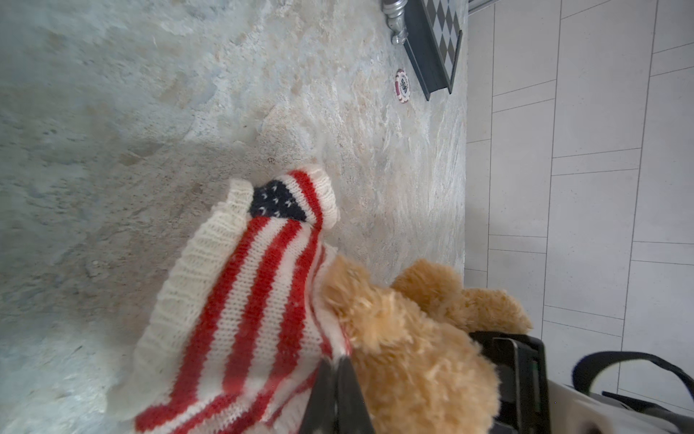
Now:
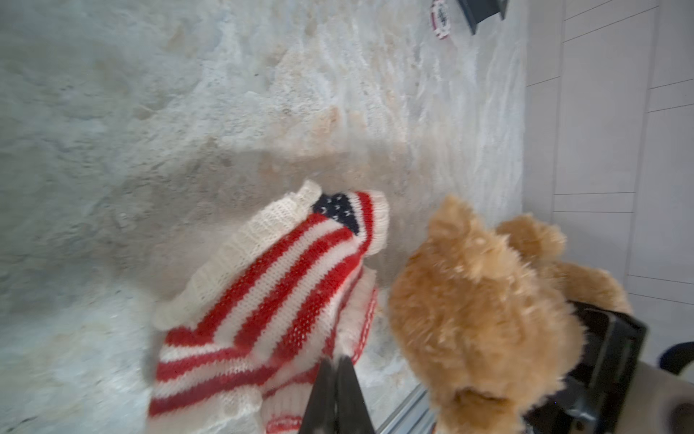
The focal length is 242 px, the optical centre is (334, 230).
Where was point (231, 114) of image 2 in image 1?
[218, 162]
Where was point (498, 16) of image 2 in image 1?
[446, 90]
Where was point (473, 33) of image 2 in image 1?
[427, 99]
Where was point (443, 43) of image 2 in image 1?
[404, 106]
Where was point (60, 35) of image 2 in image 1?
[50, 80]
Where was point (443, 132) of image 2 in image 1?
[403, 180]
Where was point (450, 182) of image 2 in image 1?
[409, 223]
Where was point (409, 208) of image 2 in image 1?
[375, 248]
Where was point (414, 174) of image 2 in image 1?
[379, 216]
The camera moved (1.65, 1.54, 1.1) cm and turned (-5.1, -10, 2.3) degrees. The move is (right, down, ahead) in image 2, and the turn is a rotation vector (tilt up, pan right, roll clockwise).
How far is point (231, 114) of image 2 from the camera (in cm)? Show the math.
Same point in image 1: (218, 162)
Lens distortion: small, but non-square pixels can throw off triangulation
Estimated depth ≈ 15.7 cm
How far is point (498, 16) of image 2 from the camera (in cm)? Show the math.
Same point in image 1: (446, 90)
Lens distortion: small, but non-square pixels can throw off triangulation
Estimated depth ≈ 40.1 cm
